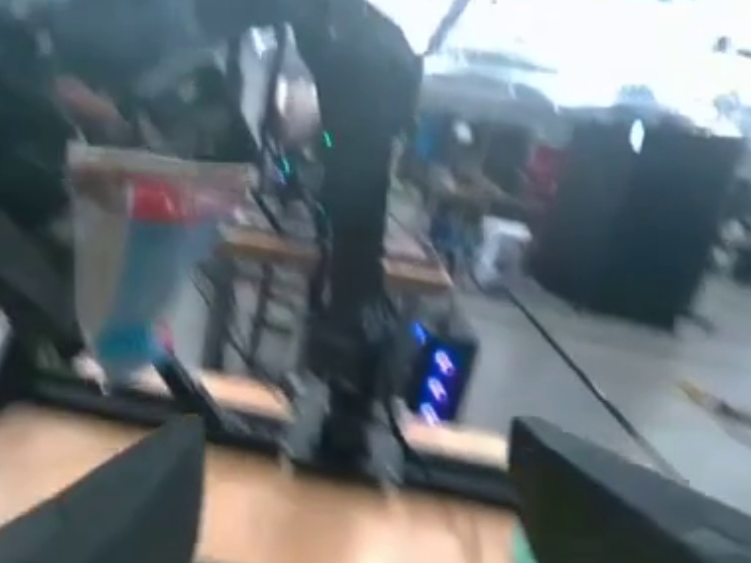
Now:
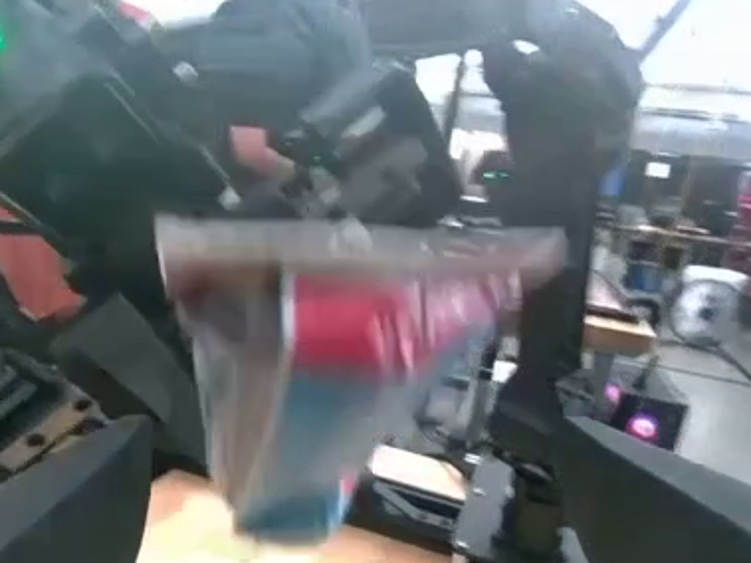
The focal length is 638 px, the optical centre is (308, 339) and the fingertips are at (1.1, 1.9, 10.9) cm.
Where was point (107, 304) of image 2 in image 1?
out of view
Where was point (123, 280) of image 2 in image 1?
[0, 199]
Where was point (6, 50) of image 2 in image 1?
out of view
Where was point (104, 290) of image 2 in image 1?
out of view
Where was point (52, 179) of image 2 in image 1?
out of view
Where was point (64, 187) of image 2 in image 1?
out of view
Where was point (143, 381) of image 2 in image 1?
[21, 277]
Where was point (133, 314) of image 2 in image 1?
[11, 225]
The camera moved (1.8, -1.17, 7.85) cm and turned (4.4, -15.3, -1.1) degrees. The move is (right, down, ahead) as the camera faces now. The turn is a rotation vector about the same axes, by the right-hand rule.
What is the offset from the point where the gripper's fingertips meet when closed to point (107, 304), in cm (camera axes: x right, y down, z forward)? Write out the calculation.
In image 1: out of view, so can't triangulate
Depth by eye ≈ 20.1 cm
Right of the camera = (x - centre x) * depth / focal length = (107 - 308) * 20.1 / 638 = -6.3 cm
Down from the camera = (y - centre y) * depth / focal length = (304 - 339) * 20.1 / 638 = -1.1 cm
From the fingertips = (right, down, depth) - fingertips = (-6.3, -1.1, 20.1) - (1.1, 1.9, 10.9) = (-7.4, -3.0, 9.2) cm
If I closed now, would that point be between the fingertips? no
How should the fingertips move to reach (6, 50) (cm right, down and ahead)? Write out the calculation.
In image 1: out of view, so can't triangulate
Depth by eye ≈ 21.5 cm
Right of the camera ≈ -10.3 cm
Down from the camera ≈ -9.9 cm
From the fingertips = (right, down, depth) - fingertips = (-10.3, -9.9, 21.5) - (1.1, 1.9, 10.9) = (-11.4, -11.8, 10.6) cm
If I closed now, would that point be between the fingertips? no
